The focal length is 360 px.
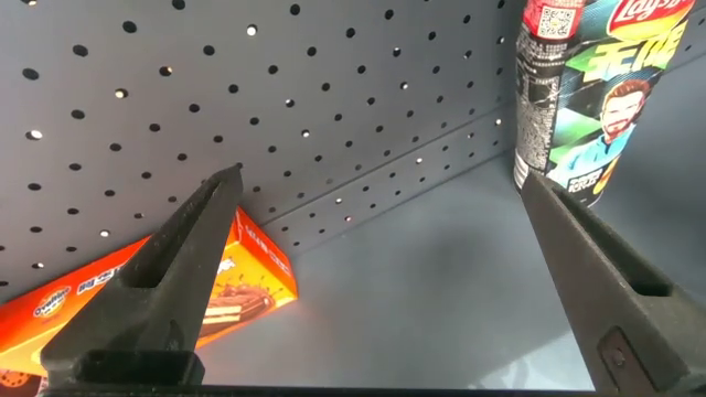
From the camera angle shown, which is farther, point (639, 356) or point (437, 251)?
point (437, 251)

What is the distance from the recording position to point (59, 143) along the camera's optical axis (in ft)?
0.612

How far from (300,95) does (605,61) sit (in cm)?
17.2

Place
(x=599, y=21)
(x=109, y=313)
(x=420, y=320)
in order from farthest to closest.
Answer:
(x=420, y=320)
(x=599, y=21)
(x=109, y=313)

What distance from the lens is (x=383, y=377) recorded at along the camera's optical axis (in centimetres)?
23.3

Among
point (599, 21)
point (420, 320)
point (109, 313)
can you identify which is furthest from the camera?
point (420, 320)

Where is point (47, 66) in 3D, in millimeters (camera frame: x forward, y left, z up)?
(163, 140, 63)

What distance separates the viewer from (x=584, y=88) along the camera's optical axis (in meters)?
0.207

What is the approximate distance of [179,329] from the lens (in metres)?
0.082

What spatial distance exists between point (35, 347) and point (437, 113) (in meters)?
0.310

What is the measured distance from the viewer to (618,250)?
86mm

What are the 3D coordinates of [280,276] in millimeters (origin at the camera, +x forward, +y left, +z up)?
(273, 55, -54)

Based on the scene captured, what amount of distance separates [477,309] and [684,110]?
0.282 metres

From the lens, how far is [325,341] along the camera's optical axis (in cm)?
25.6

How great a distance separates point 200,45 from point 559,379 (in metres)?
0.277

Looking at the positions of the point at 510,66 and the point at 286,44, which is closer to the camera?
the point at 286,44

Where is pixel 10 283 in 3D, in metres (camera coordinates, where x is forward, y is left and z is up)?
(0.236, 0.227, -0.053)

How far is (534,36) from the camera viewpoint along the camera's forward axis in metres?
0.195

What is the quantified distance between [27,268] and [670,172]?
1.573 ft

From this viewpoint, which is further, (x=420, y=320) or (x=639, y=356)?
(x=420, y=320)

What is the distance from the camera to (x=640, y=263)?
82 millimetres

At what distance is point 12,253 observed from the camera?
221 mm

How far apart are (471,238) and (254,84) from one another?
19.5cm
